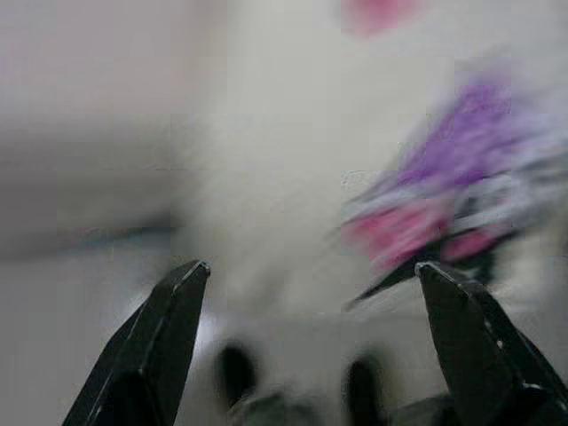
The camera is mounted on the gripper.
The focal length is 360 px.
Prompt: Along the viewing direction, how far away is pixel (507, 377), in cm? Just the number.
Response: 6.9

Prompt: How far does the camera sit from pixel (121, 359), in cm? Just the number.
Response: 6.8

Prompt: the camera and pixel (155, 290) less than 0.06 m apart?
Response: no

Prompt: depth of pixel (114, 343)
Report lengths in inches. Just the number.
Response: 2.8

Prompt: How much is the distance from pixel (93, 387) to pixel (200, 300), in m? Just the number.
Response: 0.042

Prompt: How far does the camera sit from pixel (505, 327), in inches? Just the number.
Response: 2.9

